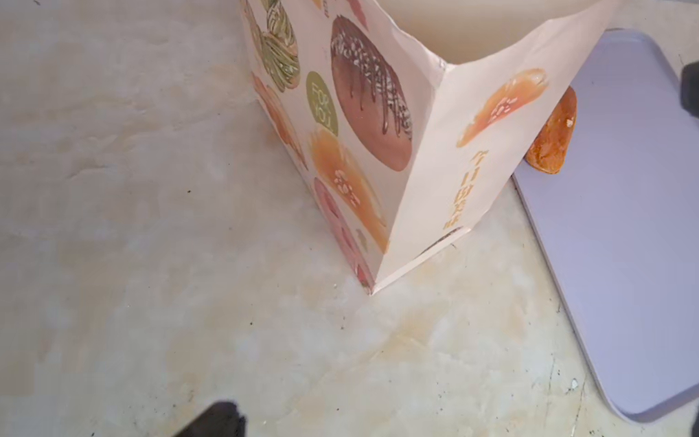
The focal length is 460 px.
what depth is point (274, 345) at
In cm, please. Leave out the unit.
38.6

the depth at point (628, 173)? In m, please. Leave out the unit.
0.440

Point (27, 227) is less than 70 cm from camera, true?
Yes.

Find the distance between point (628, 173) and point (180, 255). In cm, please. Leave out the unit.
42.7

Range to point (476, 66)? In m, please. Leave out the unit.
0.161

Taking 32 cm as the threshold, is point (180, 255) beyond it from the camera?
Yes.

